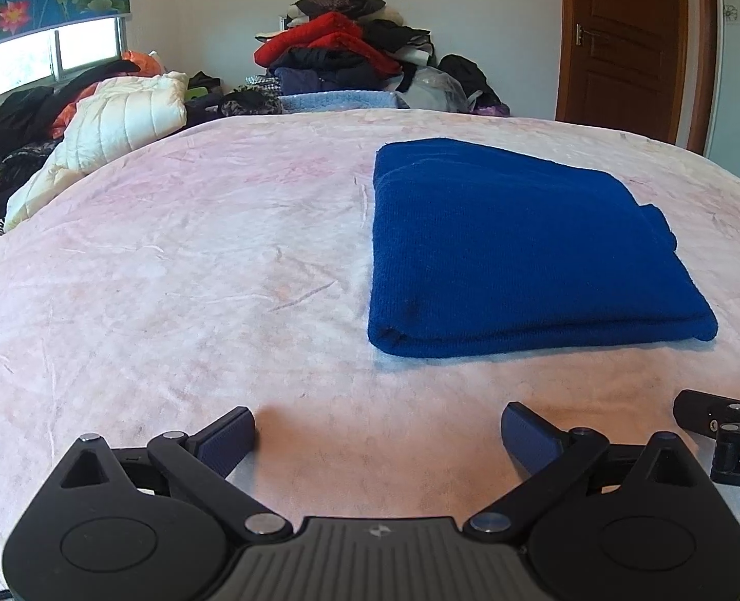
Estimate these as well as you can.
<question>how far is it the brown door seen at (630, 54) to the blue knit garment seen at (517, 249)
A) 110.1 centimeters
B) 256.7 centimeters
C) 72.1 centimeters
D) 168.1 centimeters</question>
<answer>B</answer>
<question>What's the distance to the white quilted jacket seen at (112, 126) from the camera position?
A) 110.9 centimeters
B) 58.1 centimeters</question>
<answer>B</answer>
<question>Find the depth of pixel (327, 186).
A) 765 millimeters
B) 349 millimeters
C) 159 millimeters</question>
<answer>B</answer>
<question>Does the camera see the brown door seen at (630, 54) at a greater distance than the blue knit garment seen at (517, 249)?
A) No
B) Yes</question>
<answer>B</answer>
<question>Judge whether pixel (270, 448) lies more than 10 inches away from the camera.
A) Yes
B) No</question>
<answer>B</answer>
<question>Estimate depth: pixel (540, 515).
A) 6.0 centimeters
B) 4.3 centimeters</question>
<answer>A</answer>
